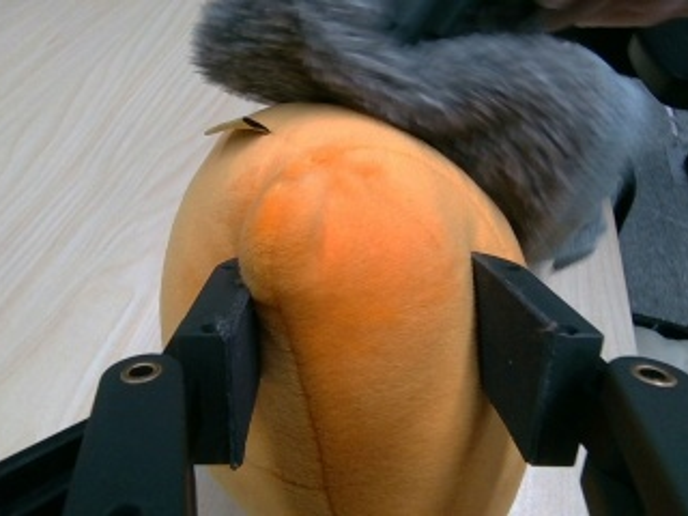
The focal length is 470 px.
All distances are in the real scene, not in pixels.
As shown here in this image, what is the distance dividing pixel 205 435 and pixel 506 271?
61 mm

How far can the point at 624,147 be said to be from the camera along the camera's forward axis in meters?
0.123

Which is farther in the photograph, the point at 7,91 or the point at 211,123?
the point at 7,91

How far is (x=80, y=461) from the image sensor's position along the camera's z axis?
0.049m

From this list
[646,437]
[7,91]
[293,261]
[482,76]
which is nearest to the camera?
[646,437]

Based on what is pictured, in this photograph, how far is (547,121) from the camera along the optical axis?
0.119m

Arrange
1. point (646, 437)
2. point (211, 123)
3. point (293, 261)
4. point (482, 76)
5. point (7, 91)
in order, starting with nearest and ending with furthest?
point (646, 437) → point (293, 261) → point (482, 76) → point (211, 123) → point (7, 91)

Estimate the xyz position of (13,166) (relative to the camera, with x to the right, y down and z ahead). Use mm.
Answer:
(-206, -57, 281)

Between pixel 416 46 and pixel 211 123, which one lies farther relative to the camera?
pixel 211 123

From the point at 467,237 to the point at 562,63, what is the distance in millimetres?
59

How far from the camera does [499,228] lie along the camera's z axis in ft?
0.340

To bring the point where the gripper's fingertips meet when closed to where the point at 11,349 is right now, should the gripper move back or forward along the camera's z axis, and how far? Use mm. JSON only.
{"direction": "forward", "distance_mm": 89}

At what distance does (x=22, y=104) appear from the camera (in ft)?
1.061

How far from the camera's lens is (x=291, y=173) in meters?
0.088

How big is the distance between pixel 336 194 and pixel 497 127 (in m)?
0.057

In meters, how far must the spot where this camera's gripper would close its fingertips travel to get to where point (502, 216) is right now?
0.039

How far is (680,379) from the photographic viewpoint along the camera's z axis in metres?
0.068

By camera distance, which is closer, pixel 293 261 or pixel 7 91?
pixel 293 261

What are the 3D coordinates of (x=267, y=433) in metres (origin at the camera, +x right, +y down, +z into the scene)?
(-0.015, 0.034, 0.090)

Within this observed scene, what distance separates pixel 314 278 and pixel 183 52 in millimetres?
354

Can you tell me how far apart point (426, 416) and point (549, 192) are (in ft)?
0.232

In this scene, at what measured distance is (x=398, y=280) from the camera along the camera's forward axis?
8.4cm

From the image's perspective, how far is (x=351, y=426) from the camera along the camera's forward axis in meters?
0.085

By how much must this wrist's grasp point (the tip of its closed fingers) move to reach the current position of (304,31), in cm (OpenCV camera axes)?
(-1.5, -6.3, 0.0)

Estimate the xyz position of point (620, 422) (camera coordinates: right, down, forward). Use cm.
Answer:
(3.6, 2.2, 6.3)

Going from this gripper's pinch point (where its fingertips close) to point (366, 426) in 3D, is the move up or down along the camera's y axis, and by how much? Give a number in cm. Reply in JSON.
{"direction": "down", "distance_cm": 2.3}

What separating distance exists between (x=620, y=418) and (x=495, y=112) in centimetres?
8.0
